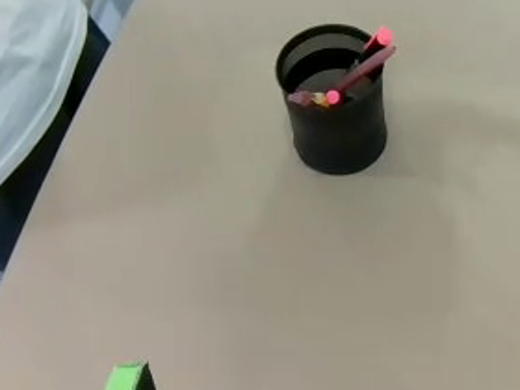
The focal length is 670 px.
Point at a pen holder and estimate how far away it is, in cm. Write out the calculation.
Position in the image: (338, 140)
Edge pixels: (317, 26), (355, 172)
Span in the image = √((355 − 317)² + (172 − 26)²) = 151 px
Real span ≈ 12.5 cm
Distance from the camera = focal length × real span ÷ span in the image = 670 × 12.5 ÷ 151 = 55.5 cm
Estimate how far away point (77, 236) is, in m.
0.569
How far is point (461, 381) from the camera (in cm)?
48.0
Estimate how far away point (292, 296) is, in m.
0.526
